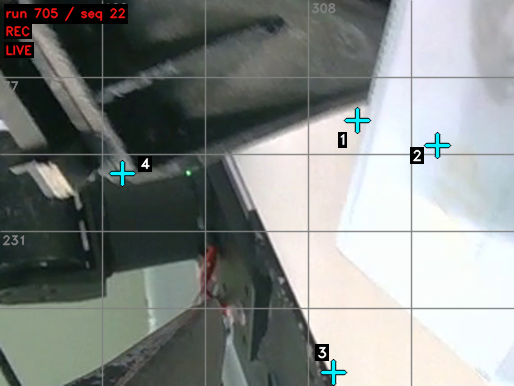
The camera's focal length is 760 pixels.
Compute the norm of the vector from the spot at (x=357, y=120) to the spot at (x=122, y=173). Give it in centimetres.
8.7 cm

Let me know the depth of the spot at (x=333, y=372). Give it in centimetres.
31.9 cm

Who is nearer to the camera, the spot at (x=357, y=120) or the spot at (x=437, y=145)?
the spot at (x=437, y=145)

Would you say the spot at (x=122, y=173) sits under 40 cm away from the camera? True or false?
true

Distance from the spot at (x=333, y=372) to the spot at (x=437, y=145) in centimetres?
19.4 cm

